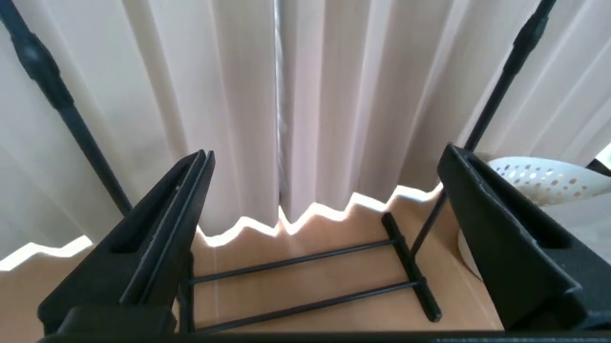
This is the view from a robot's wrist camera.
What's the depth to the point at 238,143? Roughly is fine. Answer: Maybe 91 centimetres.
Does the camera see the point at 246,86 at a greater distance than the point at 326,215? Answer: no
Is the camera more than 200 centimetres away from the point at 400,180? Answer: no
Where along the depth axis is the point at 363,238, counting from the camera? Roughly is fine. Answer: About 118 centimetres.
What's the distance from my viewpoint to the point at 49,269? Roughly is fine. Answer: Roughly 107 centimetres from the viewpoint.
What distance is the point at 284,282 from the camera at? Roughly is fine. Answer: Looks like 105 centimetres.
